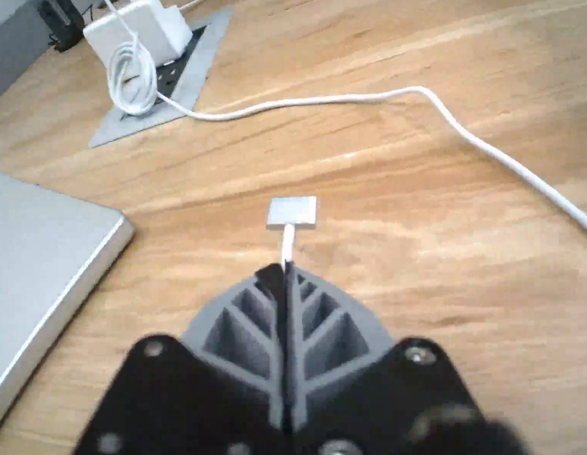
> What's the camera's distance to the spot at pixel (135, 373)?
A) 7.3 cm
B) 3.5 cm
A
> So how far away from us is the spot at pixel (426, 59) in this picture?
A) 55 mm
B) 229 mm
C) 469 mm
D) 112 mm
B
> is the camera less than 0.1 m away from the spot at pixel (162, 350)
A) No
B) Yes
B
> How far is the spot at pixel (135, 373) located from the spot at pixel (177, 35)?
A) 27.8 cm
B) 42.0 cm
B
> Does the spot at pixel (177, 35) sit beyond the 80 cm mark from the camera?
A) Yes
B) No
B
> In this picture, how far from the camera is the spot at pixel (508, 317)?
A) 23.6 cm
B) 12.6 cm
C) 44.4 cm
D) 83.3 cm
B
